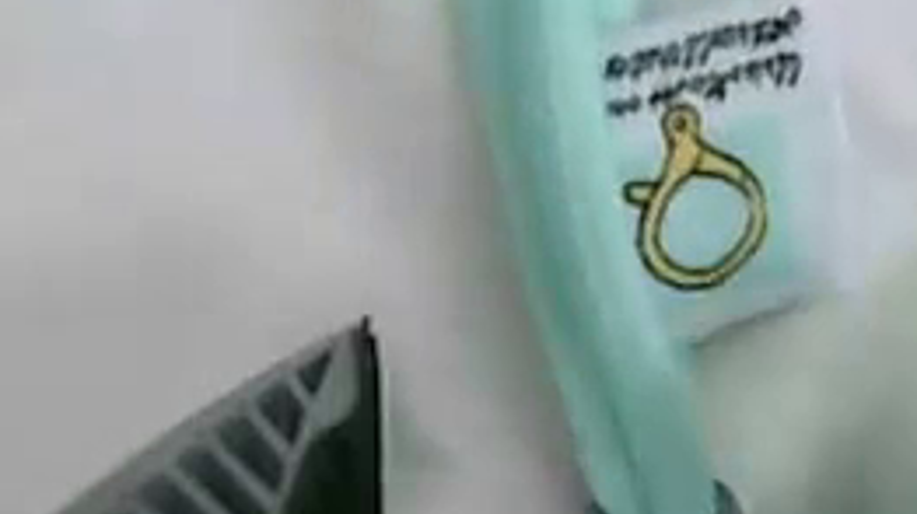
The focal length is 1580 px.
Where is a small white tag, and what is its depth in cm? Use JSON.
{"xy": [726, 117], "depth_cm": 14.6}
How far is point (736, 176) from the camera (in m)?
0.147
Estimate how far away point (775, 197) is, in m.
0.147
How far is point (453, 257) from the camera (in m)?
0.152
